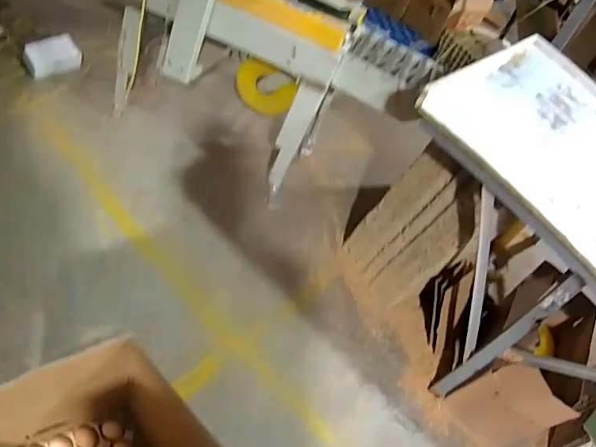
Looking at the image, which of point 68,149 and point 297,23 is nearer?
point 297,23

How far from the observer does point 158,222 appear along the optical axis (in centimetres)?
161.4

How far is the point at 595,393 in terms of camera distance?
1596 mm

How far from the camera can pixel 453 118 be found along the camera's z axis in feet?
3.717

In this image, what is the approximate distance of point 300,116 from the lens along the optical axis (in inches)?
61.27

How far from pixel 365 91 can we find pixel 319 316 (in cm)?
72.4

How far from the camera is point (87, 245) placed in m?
1.503

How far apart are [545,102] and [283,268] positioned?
107.1 centimetres

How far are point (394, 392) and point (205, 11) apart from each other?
1.350m

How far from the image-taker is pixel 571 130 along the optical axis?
56.81 inches

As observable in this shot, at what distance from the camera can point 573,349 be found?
1.455 meters

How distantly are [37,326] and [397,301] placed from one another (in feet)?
3.831

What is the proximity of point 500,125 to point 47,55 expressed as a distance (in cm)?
195.5

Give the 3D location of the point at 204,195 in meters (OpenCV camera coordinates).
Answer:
(-0.333, -0.100, 1.722)

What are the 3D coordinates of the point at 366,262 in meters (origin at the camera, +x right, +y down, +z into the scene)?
(0.237, 0.136, 1.680)

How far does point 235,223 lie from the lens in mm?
1665

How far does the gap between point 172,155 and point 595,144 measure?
157.3 cm

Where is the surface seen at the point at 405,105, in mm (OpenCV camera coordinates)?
(336, -366, 1463)

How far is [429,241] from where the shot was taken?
57.68 inches
